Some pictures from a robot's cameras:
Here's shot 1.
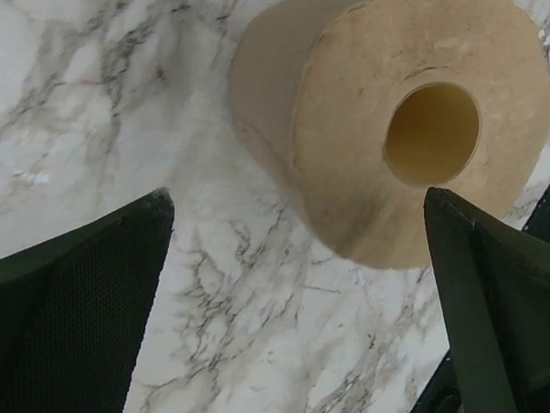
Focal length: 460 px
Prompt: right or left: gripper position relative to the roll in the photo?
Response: left

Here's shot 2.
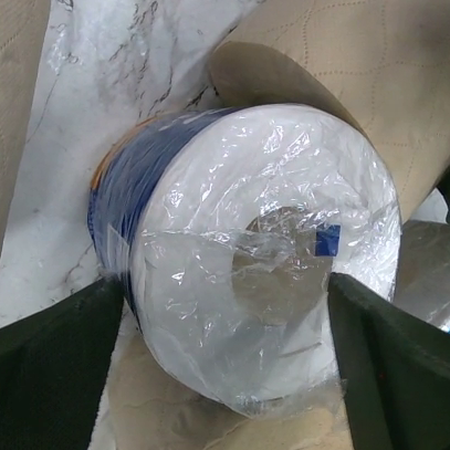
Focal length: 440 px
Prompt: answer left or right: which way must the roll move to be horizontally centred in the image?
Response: left

